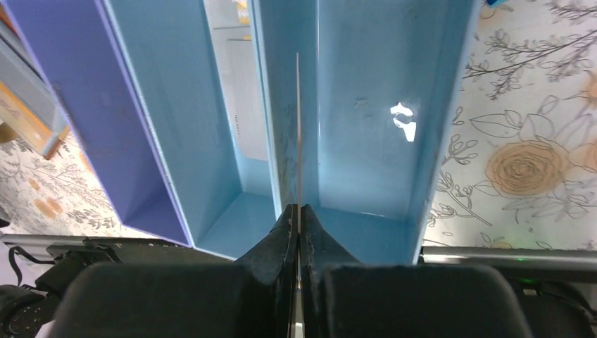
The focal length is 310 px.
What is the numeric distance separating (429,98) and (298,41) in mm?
78

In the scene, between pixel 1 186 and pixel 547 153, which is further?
pixel 1 186

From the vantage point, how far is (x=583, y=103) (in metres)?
0.15

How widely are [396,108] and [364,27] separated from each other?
0.05 m

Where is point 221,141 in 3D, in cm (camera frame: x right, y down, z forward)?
(-5.9, -2.3, 22.3)

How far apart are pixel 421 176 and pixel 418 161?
1.0cm

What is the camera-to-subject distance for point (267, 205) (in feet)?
0.79

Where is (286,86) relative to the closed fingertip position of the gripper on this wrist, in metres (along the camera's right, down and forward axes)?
(-0.007, -0.061, 0.001)

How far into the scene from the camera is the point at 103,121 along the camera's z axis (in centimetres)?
20.4

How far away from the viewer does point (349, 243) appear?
20.3 cm

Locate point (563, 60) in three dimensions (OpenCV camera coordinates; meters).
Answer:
(0.126, -0.054, 0.145)

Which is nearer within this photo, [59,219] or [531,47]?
[531,47]

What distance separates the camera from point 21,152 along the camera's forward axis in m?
0.40

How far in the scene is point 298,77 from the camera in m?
0.16

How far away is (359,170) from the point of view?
0.20m

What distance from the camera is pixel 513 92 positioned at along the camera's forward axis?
0.16 m

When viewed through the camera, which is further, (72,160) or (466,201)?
(72,160)

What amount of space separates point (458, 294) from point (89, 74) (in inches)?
9.06

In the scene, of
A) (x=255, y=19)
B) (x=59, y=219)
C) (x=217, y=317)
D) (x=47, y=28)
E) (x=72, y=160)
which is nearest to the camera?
(x=217, y=317)

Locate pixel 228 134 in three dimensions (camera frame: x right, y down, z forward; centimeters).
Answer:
(-5.5, -2.9, 22.8)

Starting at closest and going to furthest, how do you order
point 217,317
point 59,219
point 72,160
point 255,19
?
point 217,317 < point 255,19 < point 72,160 < point 59,219

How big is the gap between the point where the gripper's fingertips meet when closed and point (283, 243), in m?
0.06

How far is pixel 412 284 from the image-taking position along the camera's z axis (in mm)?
32

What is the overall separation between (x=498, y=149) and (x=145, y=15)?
0.678 ft

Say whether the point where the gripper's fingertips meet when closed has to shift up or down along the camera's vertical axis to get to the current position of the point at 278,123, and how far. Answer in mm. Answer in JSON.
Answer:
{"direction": "up", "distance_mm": 42}

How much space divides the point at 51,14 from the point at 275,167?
0.15 meters

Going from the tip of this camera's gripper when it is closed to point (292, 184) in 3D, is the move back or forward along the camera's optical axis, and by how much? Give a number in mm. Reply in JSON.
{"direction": "forward", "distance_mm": 30}
